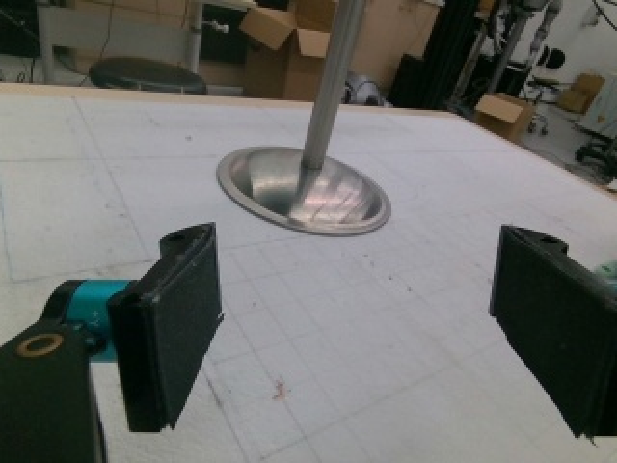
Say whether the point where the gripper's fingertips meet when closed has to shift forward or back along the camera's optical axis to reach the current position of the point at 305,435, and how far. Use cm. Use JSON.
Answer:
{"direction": "forward", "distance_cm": 5.7}

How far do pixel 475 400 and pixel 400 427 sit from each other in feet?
0.16

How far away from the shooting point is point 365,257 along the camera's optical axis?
0.29m

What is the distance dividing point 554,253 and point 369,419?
0.424 feet

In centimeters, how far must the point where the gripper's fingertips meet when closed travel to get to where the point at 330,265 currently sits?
16.0

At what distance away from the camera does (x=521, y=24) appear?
3107 millimetres

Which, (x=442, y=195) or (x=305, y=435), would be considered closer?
(x=305, y=435)

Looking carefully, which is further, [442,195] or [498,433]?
[442,195]

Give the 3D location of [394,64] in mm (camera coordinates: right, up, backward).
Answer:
(665, 1291, -3219)

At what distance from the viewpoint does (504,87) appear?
11.323 ft

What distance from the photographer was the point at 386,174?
42.7 centimetres

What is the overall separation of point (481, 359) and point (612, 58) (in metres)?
4.44

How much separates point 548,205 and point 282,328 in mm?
388

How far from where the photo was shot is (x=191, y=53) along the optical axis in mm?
1907

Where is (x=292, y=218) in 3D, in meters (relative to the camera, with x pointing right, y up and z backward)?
(-0.012, 0.009, -0.303)

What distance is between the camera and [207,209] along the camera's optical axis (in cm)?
29.3

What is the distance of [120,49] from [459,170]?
1.80 meters

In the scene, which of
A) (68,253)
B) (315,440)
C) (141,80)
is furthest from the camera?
(141,80)

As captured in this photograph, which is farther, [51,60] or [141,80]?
[51,60]

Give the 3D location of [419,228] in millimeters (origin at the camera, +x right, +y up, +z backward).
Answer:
(92, 2, -344)

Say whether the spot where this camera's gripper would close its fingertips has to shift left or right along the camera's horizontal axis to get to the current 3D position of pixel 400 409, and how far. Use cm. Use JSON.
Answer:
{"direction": "right", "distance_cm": 3.0}

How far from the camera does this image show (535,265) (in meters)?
0.09

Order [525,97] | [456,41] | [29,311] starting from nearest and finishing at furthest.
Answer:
[29,311], [456,41], [525,97]

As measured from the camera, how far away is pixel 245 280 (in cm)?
24.1

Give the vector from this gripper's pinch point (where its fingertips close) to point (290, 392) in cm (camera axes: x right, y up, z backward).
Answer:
(-2.0, -6.4, -7.2)

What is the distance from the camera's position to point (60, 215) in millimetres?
252

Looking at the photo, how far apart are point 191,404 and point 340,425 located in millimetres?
63
